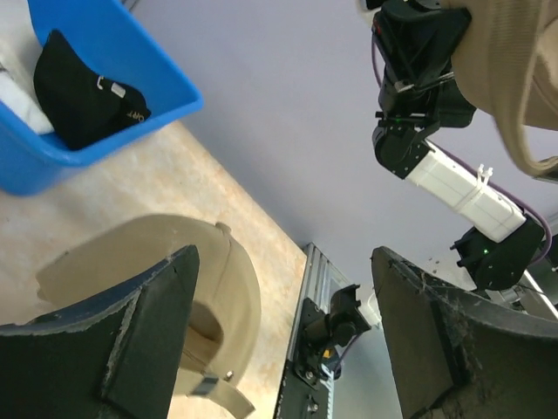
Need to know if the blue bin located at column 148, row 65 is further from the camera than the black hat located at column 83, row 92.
yes
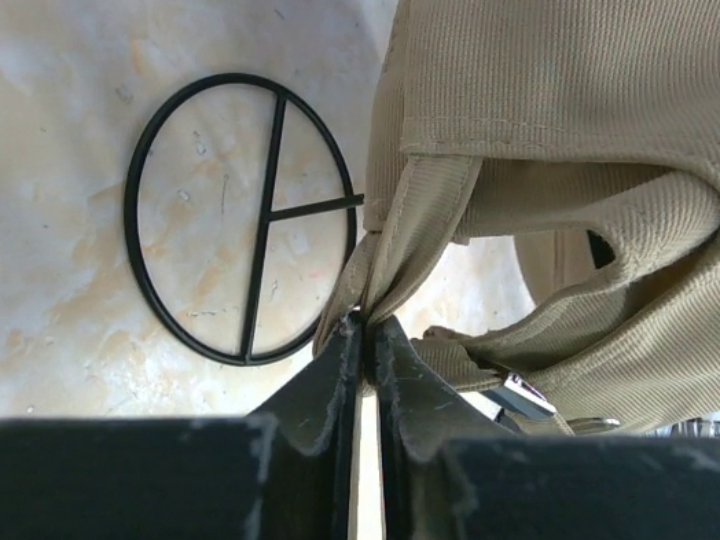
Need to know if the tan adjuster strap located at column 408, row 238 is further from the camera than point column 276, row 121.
no
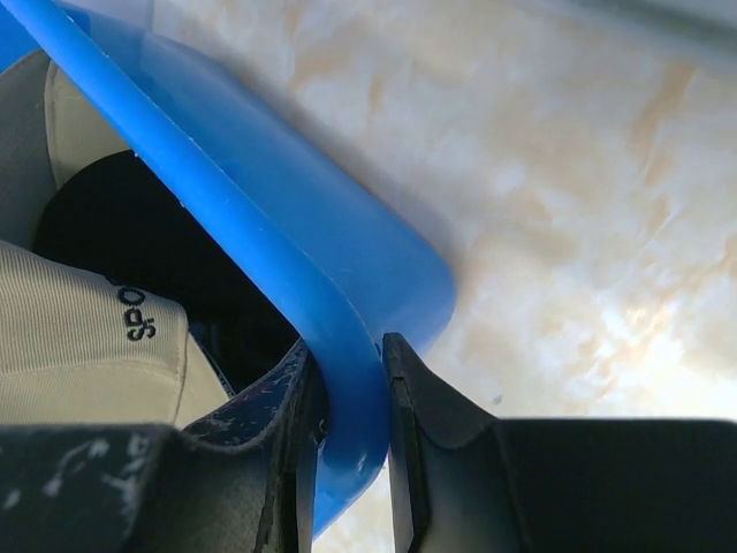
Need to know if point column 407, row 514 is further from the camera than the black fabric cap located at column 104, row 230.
no
